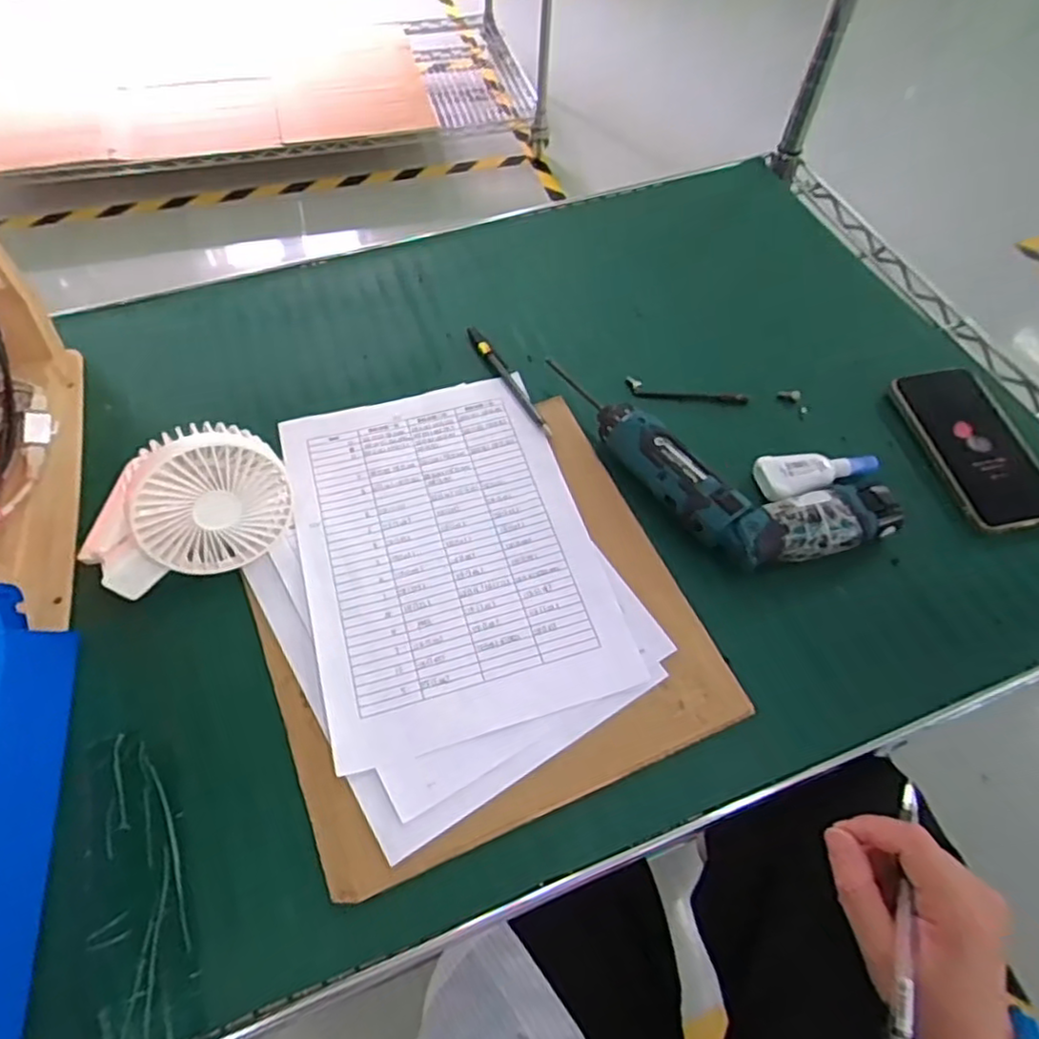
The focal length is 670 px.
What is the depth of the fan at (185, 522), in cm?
46.6
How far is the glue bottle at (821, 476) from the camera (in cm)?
54.2
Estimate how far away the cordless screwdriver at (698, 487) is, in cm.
53.3
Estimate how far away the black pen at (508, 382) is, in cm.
60.2
